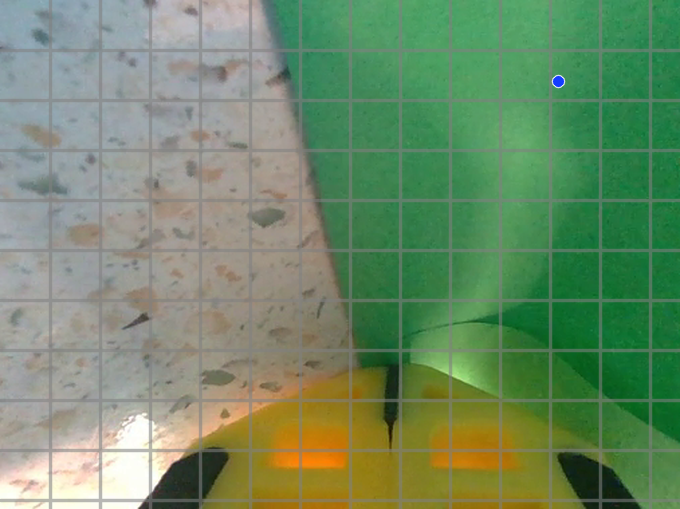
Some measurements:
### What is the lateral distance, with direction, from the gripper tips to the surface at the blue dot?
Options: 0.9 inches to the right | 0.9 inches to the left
0.9 inches to the right

